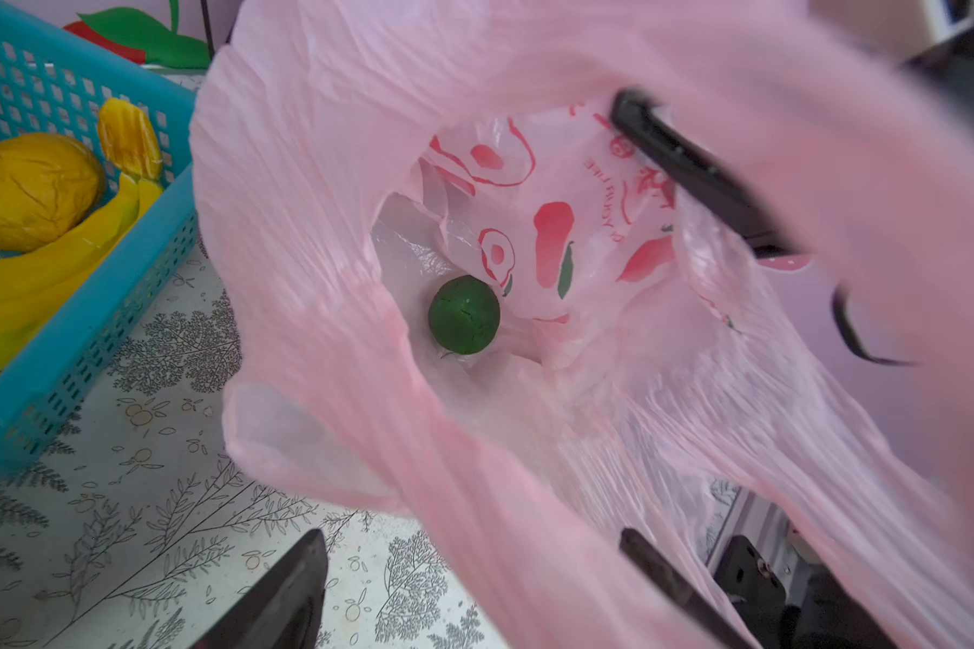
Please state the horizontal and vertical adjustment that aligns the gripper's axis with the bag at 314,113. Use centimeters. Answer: Shift 4.7 centimeters to the left and 9.5 centimeters up.
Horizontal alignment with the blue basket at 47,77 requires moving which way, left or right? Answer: I'm going with left.
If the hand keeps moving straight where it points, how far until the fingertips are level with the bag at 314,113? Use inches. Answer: Looks like 2.6 inches.
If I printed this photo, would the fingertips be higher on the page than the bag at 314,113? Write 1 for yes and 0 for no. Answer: 0.
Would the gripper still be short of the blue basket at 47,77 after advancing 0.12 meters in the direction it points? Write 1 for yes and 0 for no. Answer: 1
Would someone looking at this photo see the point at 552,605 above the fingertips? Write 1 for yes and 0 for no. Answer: 0.
